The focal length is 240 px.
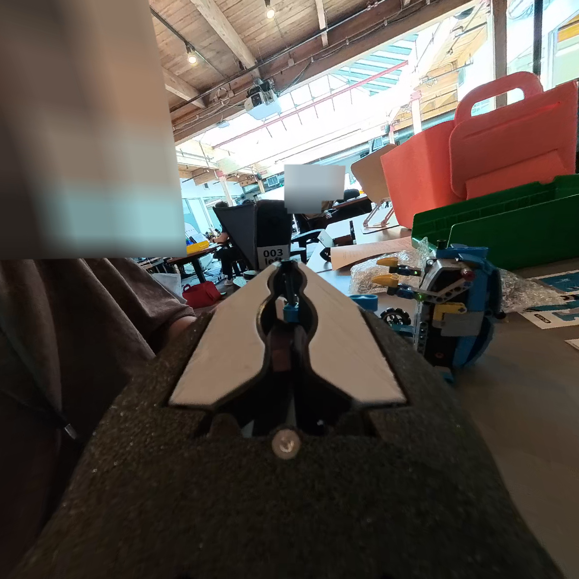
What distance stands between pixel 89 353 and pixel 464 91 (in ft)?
22.178

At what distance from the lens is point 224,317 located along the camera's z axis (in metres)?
0.092

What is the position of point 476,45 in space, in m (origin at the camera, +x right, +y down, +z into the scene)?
(3.210, -4.184, 4.174)

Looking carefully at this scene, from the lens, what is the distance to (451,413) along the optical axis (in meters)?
0.061

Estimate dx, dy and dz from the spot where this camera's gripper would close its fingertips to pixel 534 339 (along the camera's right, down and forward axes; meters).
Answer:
(0.263, 0.069, 0.108)

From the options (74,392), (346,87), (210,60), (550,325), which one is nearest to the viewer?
(74,392)

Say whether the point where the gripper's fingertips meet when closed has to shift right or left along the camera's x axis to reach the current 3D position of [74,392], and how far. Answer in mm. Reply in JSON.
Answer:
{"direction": "left", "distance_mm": 217}

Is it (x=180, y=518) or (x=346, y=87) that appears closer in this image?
(x=180, y=518)

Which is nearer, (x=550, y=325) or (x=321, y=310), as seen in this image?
(x=321, y=310)

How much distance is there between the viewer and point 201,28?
10.720ft

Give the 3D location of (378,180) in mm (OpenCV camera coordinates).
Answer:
(416, -508, 1129)

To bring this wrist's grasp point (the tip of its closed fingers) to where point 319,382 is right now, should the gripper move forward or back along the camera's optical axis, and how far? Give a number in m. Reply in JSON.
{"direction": "back", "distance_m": 0.083}

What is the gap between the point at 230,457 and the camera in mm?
49

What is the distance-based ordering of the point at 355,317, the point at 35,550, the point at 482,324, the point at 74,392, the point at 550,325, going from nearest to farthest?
1. the point at 35,550
2. the point at 355,317
3. the point at 482,324
4. the point at 74,392
5. the point at 550,325

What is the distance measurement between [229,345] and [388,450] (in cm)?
5.3

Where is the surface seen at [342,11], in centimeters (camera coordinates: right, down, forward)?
(81.1, -423.6, 369.9)

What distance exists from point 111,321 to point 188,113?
19.275ft

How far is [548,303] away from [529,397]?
13.6 centimetres

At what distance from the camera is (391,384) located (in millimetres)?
68

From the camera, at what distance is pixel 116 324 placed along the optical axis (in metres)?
0.290

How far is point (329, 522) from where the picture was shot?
41mm

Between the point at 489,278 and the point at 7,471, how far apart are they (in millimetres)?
418

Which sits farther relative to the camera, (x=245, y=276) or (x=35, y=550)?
(x=245, y=276)

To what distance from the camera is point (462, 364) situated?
23.8 centimetres

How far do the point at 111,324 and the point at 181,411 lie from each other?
291 mm

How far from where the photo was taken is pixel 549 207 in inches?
14.11

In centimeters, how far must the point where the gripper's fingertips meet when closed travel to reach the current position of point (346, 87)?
641.4
